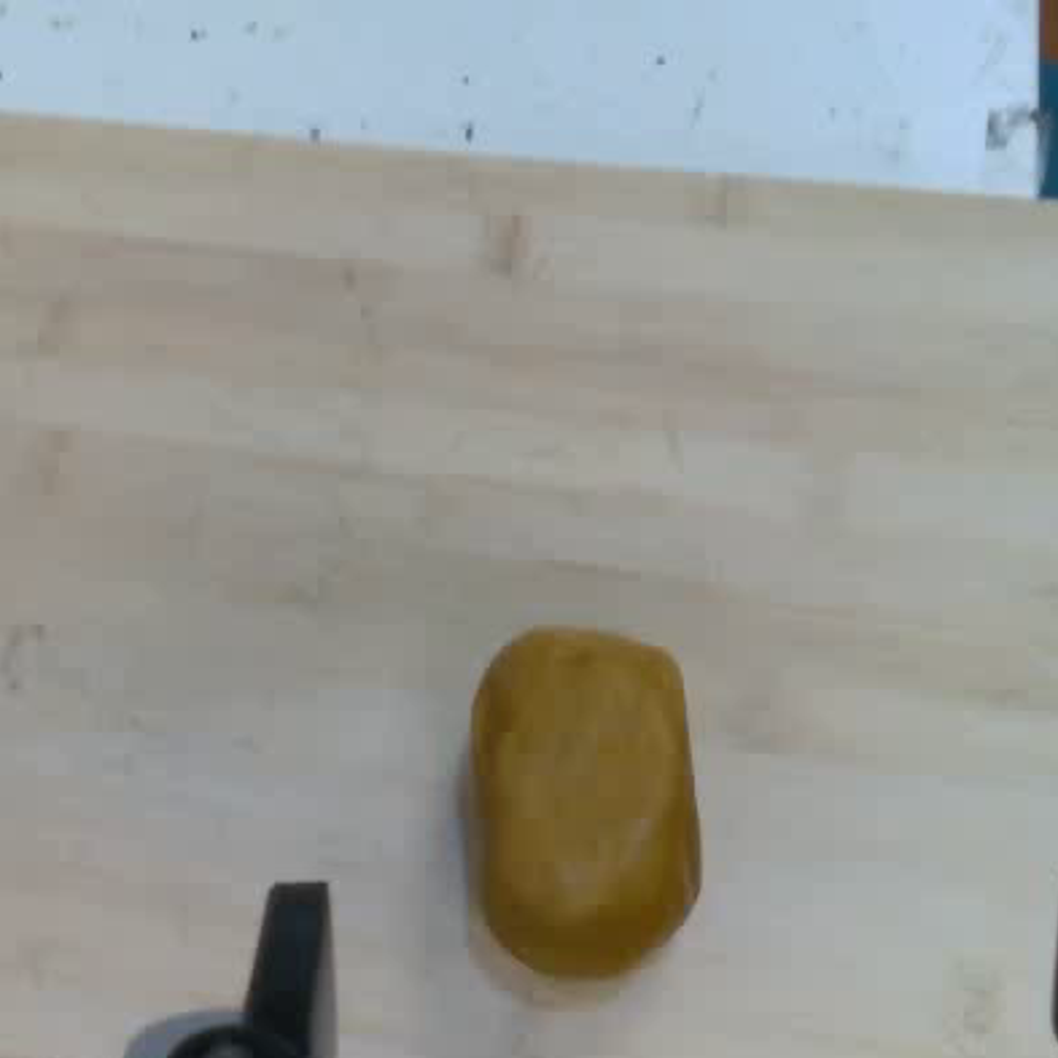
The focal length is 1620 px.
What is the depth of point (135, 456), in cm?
51.4
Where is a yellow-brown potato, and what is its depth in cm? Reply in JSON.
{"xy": [582, 760], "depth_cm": 40.0}
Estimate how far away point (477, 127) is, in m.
0.56
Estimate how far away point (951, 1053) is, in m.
0.41
